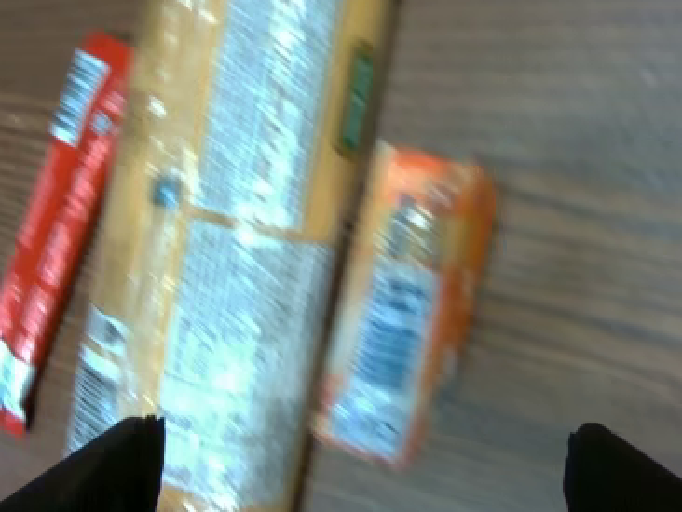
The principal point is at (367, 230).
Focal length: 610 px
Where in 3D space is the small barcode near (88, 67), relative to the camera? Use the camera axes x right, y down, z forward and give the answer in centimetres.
[-10.2, -6.0, 22.1]
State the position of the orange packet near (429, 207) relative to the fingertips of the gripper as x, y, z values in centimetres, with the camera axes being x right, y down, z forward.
[1.4, -4.0, 4.1]
